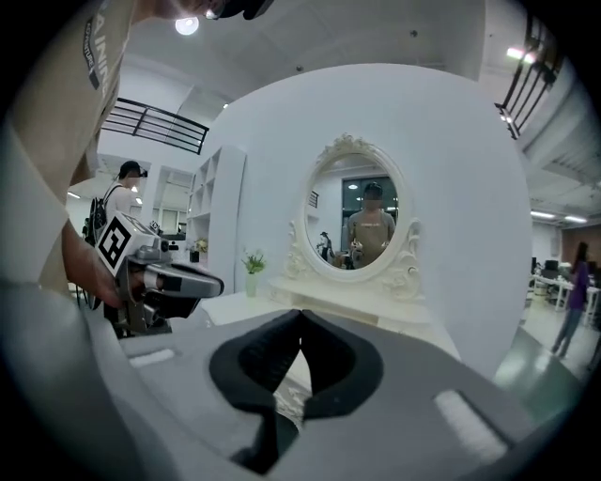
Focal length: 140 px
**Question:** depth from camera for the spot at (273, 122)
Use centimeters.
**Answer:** That's 104.9 centimeters.

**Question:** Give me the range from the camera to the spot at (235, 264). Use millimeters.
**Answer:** Roughly 1227 millimeters.

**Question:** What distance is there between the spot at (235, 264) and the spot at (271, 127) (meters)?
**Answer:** approx 1.290 meters

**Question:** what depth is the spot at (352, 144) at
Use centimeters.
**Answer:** Estimated at 59.7 centimeters.

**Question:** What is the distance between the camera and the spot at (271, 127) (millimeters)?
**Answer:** Close to 1057 millimeters.

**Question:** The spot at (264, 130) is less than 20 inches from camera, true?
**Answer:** No

